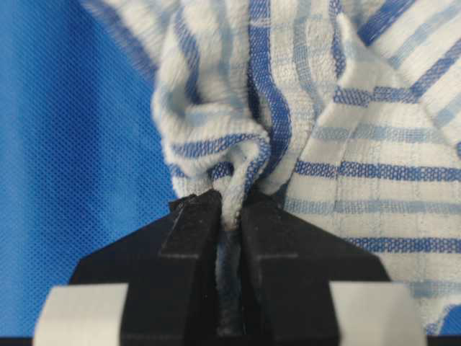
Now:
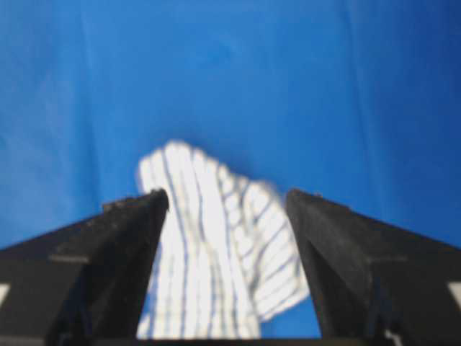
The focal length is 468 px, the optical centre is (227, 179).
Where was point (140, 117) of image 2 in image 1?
out of view
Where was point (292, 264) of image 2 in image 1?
out of view
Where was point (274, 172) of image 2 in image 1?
out of view
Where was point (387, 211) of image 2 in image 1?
out of view
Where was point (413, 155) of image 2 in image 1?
out of view
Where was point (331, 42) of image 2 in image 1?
out of view
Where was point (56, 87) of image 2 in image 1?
out of view
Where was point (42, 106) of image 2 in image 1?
out of view
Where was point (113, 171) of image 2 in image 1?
out of view
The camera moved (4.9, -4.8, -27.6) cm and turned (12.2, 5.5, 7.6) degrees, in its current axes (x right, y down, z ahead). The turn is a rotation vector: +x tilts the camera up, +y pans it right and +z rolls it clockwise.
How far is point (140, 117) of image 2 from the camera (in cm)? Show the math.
Same point in image 1: out of view, so can't triangulate
Depth by eye ≈ 46.9 cm
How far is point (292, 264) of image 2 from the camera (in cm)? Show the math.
Same point in image 1: out of view, so can't triangulate
Depth by eye ≈ 43.8 cm
